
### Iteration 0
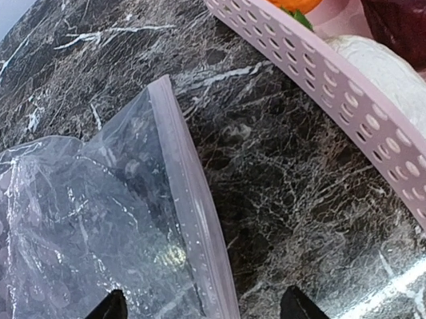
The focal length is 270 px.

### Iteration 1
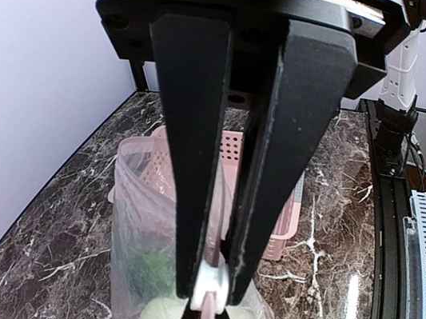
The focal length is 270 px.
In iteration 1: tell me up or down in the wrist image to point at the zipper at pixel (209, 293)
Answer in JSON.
{"result": "up"}

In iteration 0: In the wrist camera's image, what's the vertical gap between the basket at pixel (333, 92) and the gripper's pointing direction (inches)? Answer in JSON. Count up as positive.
{"up_in": 2.6}

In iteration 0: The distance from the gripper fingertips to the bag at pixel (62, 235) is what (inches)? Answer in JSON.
{"result_in": 7.4}

